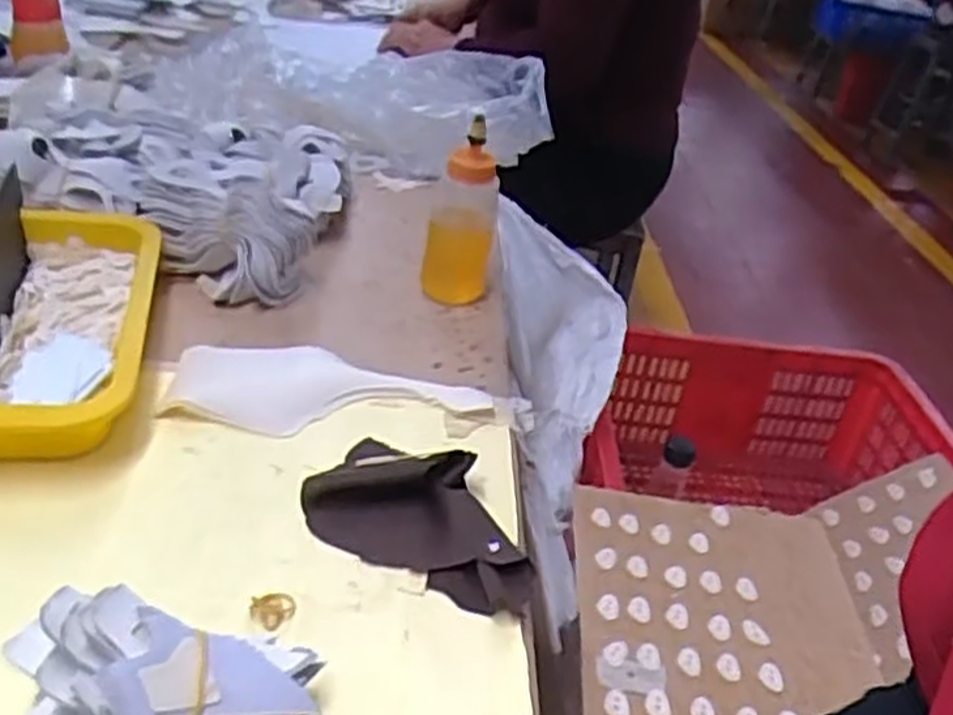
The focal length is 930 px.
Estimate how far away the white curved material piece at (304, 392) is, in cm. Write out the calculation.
Edges: (162, 398), (493, 398)
True size ~ 21.2 cm
Size in the image = 493 - 162 = 331 px
Depth = focal length * true size / size in the image = 930 * 21.2 / 331 = 59.6 cm
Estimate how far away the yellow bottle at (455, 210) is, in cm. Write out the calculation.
Edges: (477, 113), (450, 306)
True size ~ 14.7 cm
Size in the image = sqrt((477 - 450)**2 + (306 - 113)**2) = 195 px
Depth = focal length * true size / size in the image = 930 * 14.7 / 195 = 70.1 cm
